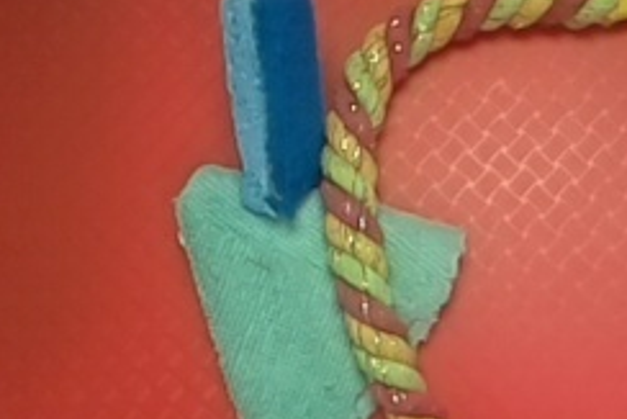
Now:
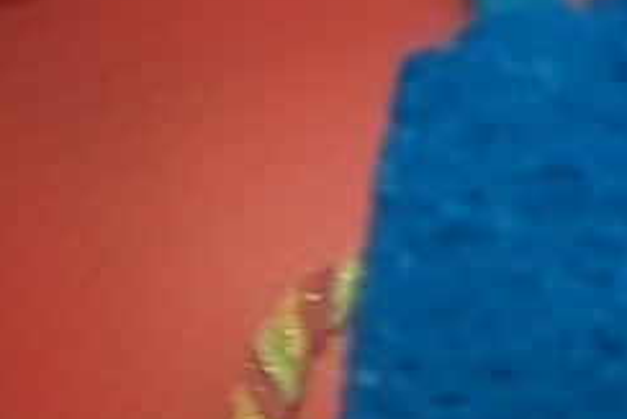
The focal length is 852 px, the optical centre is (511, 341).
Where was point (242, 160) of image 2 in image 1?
out of view
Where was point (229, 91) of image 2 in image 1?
out of view
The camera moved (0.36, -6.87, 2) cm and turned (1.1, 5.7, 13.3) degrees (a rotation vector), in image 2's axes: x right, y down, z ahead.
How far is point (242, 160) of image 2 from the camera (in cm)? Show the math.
Match in image 1: out of view, so can't triangulate
Estimated depth: about 26.8 cm
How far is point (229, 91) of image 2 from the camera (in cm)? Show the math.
Match in image 1: out of view, so can't triangulate
Estimated depth: about 27.0 cm
